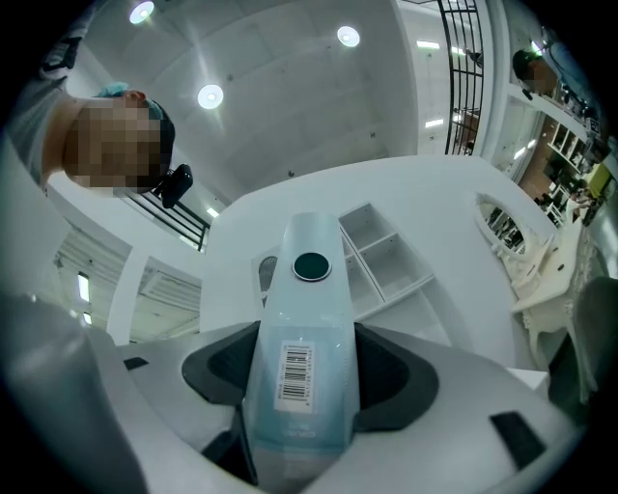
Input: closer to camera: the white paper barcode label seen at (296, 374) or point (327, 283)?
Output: white paper barcode label seen at (296, 374)
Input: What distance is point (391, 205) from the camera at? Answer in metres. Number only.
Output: 1.147
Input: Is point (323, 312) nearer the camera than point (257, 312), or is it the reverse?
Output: point (323, 312)
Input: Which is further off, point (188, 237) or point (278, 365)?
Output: point (188, 237)
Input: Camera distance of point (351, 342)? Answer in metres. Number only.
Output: 0.087
